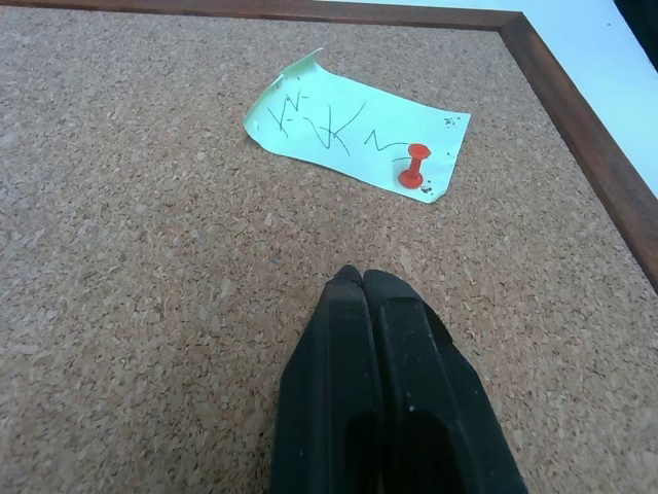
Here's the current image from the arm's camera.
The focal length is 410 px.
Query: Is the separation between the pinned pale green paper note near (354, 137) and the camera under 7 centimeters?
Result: No
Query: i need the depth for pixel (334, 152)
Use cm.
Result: Depth: 14.1 centimeters.
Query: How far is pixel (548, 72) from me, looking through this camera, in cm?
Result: I'd say 18.2 centimeters.
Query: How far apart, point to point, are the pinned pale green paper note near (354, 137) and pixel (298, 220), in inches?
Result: approx 1.8 inches
